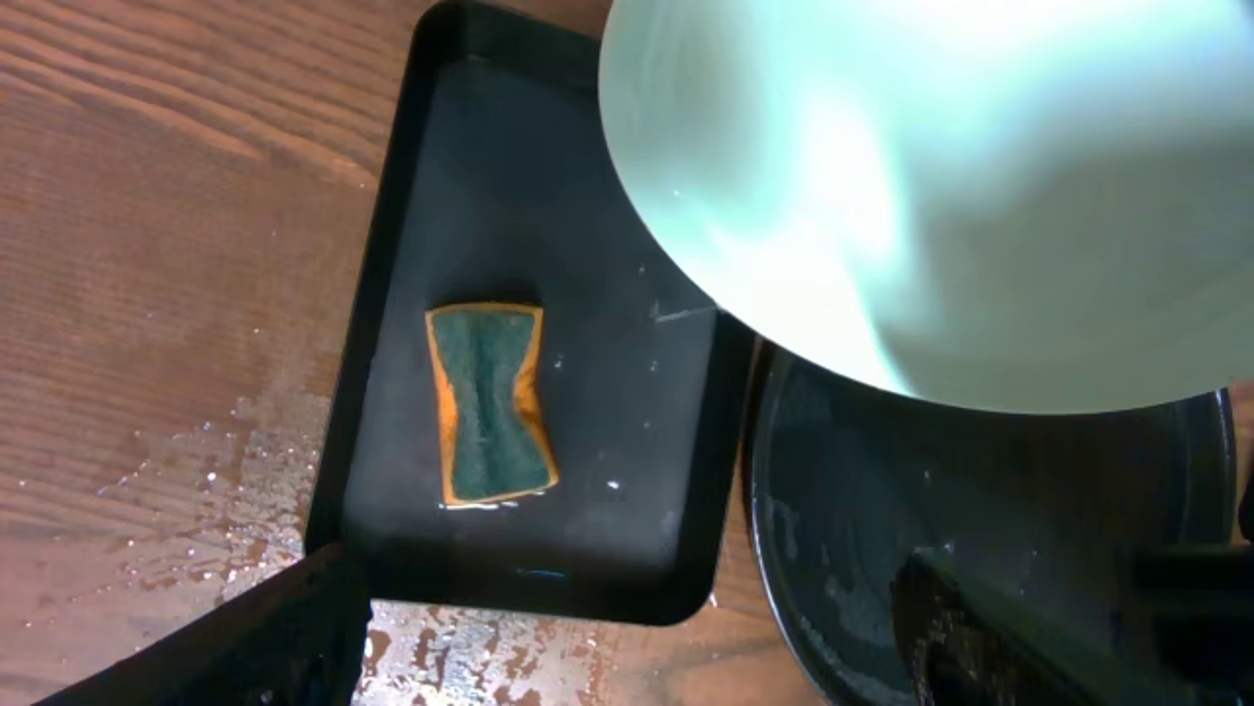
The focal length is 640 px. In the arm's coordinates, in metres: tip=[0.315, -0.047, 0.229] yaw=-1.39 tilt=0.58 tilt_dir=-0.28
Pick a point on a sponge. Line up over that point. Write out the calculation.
Sponge: at (498, 467)
Spot straight below the gripper: (501, 450)
Offset right in the image ≈ -0.002 m
Offset up in the image ≈ -0.009 m
Image right, in the arm's axes = (cos(yaw), sin(yaw)) = (cos(-1.39), sin(-1.39)) = (0.180, -0.984)
Image up, in the arm's axes = (-sin(yaw), cos(yaw)) = (0.984, 0.180)
Move = offset right × image right + offset up × image up = -0.002 × (0.180, -0.984) + (-0.009) × (0.984, 0.180) = (-0.009, 0.000) m
New position = tip + move = (0.315, -0.047) + (-0.009, 0.000) = (0.306, -0.047) m
Length of the move = √((-0.009)² + 0.000²) = 0.009 m
Lined up before moving (within 0.02 m)? 0.009 < 0.02, so yes
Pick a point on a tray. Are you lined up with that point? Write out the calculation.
Tray: at (506, 224)
Spot straight below the gripper: (501, 450)
Offset right in the image ≈ 0.001 m
Offset up in the image ≈ 0.113 m
Image right, in the arm's axes = (cos(yaw), sin(yaw)) = (cos(-1.39), sin(-1.39)) = (0.180, -0.984)
Image up, in the arm's axes = (-sin(yaw), cos(yaw)) = (0.984, 0.180)
Move = offset right × image right + offset up × image up = 0.001 × (0.180, -0.984) + 0.113 × (0.984, 0.180) = (0.111, 0.019) m
New position = tip + move = (0.315, -0.047) + (0.111, 0.019) = (0.426, -0.028) m
Length of the move = √(0.111² + 0.019²) = 0.113 m
Lined up (within 0.02 m)? 0.113 ≥ 0.02, so no
